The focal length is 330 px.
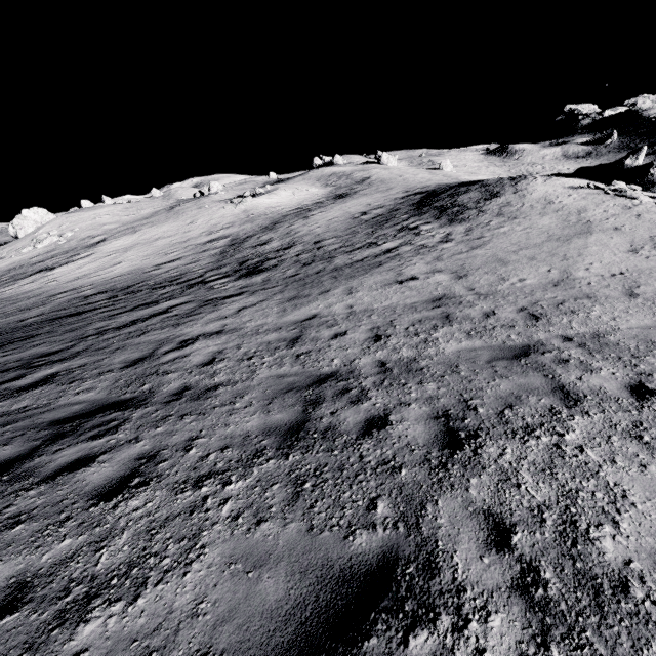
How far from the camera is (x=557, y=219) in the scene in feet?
55.9

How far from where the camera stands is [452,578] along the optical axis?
8.30 ft

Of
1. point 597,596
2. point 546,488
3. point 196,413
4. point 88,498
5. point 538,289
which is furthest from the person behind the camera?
point 538,289

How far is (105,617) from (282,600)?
1354mm

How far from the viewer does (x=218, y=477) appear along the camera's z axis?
3961 mm

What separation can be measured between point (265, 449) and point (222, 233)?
1225 inches

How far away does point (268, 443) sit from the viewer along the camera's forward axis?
15.0ft

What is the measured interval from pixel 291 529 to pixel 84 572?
5.96 feet

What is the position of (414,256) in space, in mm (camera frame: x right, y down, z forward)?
(4074, -3351, 15430)

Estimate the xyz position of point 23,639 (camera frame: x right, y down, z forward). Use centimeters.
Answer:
(-222, 227, 239)

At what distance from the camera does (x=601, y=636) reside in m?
2.15

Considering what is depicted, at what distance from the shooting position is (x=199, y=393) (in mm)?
6461

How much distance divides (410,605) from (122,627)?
2125 millimetres

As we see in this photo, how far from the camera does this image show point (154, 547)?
10.1ft

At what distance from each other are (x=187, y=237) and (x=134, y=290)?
15.8m

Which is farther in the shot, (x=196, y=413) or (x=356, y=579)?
(x=196, y=413)

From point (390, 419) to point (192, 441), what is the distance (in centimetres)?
289

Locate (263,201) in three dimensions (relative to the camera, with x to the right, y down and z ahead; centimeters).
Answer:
(-806, -1593, 4128)

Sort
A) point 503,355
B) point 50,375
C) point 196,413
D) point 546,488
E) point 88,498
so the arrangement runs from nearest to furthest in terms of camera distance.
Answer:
1. point 546,488
2. point 88,498
3. point 196,413
4. point 503,355
5. point 50,375

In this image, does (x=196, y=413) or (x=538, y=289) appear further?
(x=538, y=289)

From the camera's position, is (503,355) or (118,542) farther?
(503,355)

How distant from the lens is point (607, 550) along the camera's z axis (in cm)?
269

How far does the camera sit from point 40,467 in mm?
4477
